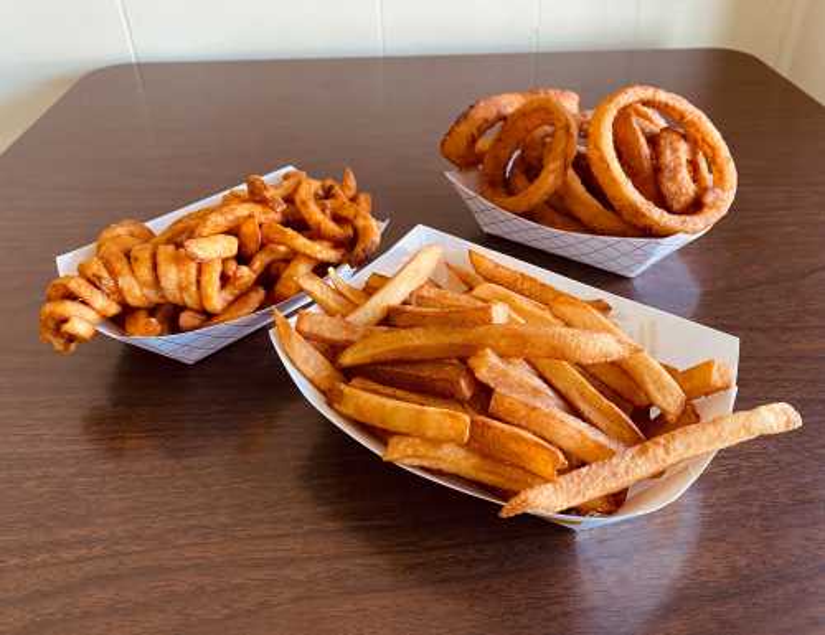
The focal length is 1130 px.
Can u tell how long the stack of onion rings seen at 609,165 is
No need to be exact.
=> Approximately 128 millimeters.
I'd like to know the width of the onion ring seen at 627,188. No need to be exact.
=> It measures about 70 millimeters.
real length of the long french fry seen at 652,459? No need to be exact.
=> Roughly 95 millimeters at its longest.
